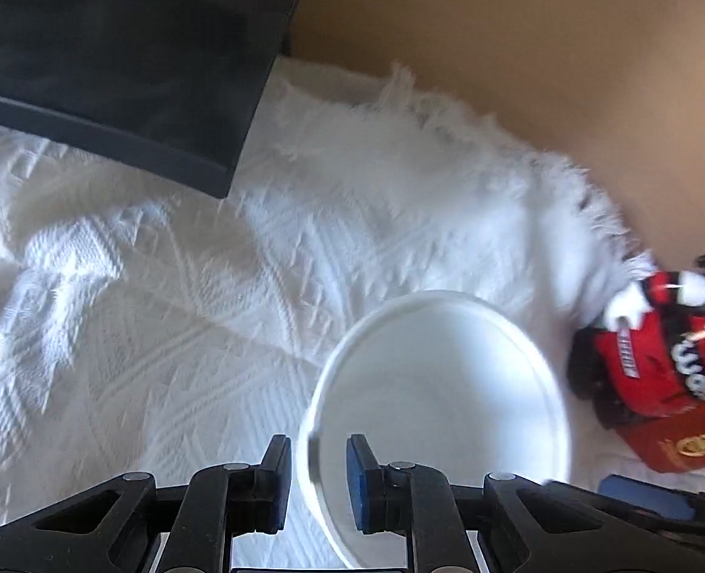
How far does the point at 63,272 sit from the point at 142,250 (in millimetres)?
38

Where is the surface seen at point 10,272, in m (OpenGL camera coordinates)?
(-0.153, 0.011, -0.164)

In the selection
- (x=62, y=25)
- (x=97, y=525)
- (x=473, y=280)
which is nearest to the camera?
(x=97, y=525)

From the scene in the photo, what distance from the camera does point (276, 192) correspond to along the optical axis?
245mm

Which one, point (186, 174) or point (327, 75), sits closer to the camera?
point (186, 174)

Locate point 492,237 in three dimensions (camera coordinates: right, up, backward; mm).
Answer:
(92, 33, -290)

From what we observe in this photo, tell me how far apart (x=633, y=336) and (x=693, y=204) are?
0.416 feet

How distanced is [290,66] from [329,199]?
81 millimetres

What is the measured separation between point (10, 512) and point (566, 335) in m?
0.394

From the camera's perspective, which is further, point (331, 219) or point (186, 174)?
point (331, 219)

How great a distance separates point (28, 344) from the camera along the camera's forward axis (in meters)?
0.156

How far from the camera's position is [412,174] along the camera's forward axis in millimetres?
265

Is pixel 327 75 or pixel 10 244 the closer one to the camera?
pixel 10 244

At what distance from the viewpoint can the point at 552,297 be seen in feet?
1.071

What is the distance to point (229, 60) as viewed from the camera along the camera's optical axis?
0.141m

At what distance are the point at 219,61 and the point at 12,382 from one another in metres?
0.151

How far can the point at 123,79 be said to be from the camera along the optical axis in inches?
5.74

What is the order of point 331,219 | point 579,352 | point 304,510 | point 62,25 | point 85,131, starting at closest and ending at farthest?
point 62,25 → point 85,131 → point 304,510 → point 331,219 → point 579,352

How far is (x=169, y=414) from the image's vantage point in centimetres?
20.2

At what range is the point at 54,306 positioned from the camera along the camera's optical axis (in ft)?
0.545

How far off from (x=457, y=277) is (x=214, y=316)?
15.2 cm

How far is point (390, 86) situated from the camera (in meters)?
0.248

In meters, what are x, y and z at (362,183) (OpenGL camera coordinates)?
(0.006, 0.060, -0.259)
